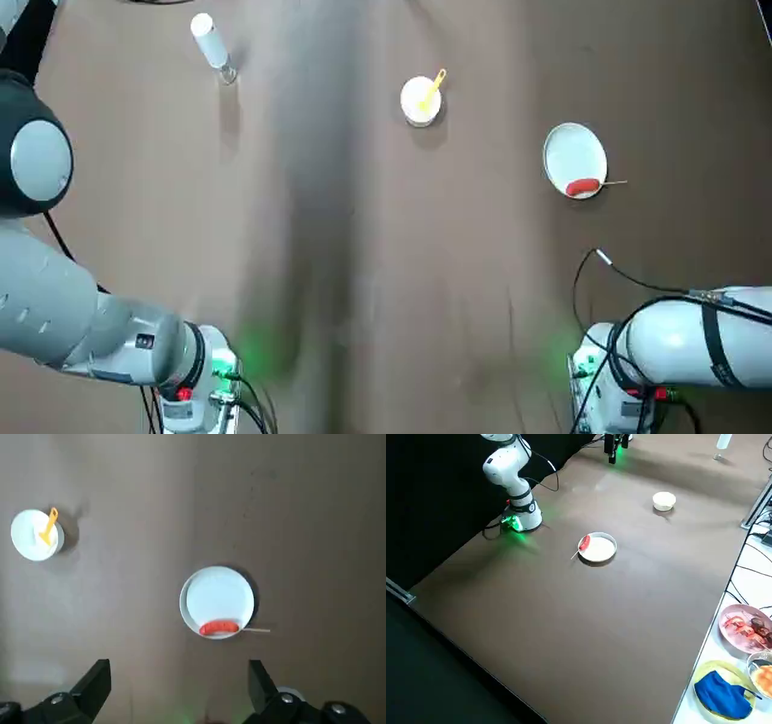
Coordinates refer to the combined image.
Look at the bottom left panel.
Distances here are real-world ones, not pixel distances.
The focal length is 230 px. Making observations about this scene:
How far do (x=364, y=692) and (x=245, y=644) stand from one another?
331 millimetres

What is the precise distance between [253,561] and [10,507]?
2.101 ft

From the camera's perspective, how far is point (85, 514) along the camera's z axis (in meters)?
0.589

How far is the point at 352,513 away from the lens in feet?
1.768

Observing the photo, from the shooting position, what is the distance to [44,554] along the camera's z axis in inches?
22.62

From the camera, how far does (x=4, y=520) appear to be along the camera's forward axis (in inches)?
23.91

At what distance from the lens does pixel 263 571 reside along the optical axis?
576 millimetres

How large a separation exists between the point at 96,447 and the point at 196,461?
0.245 m

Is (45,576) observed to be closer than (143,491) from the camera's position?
No

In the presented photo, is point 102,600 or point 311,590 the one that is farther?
point 102,600

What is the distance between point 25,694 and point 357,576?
3.160ft

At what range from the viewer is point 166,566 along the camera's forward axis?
0.593 m

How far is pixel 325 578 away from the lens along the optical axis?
566 millimetres

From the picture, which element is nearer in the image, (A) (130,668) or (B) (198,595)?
(B) (198,595)

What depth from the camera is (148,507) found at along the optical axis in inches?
22.58

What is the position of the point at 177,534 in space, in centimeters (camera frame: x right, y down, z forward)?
(-4.0, -11.4, 57.8)

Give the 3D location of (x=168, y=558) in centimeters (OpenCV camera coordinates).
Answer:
(-6.4, -5.5, 58.9)

